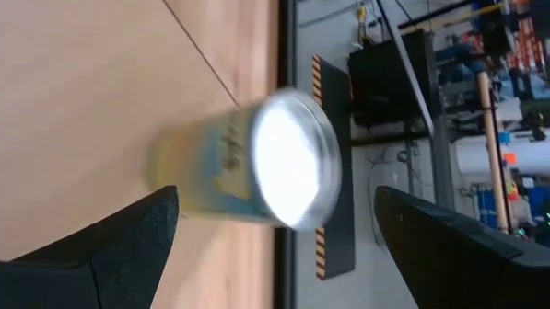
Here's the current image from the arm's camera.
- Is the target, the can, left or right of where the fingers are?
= left
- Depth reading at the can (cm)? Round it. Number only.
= 13
